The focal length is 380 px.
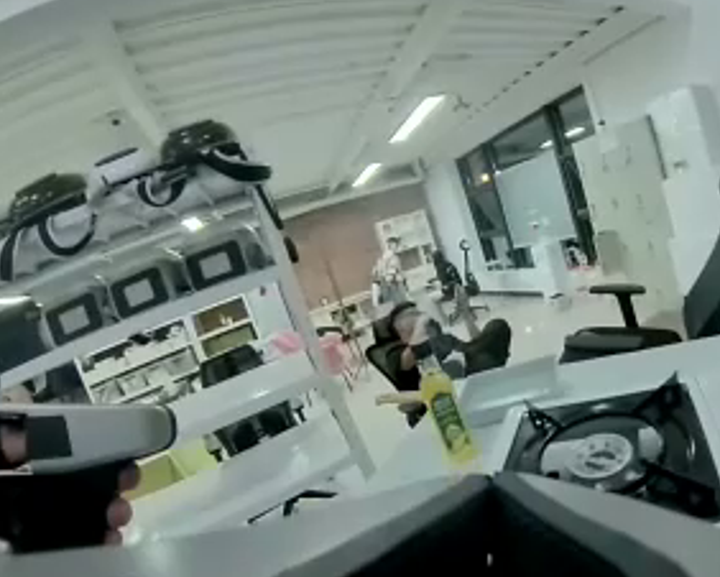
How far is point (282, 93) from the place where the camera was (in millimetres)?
3118

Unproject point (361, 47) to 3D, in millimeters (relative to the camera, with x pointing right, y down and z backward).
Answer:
(-82, -1789, -2690)

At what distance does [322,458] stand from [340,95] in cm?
311.4

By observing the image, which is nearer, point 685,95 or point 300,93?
point 685,95

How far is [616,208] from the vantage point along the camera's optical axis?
2.850 m

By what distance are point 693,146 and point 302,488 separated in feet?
10.748

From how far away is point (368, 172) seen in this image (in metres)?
5.433

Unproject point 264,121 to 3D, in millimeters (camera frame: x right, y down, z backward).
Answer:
(-932, -1510, -3542)

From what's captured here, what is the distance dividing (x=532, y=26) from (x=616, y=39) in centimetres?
81.8

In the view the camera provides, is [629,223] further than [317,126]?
No

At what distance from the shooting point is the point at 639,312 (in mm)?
2853

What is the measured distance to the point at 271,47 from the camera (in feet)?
7.952

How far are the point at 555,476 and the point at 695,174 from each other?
297.6cm

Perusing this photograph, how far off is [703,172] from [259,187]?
286.2cm

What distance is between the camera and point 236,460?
6.326ft

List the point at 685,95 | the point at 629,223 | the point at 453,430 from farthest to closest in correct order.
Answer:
1. the point at 629,223
2. the point at 685,95
3. the point at 453,430

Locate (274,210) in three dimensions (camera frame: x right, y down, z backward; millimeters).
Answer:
(-319, -282, -1463)

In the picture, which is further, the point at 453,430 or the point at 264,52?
the point at 264,52

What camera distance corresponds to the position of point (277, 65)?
2670 mm

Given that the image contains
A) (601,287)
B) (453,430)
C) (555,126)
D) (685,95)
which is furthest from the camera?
(555,126)

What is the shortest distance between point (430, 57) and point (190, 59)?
1.914m

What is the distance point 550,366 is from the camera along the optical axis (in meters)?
0.678

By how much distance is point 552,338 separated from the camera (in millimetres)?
3237
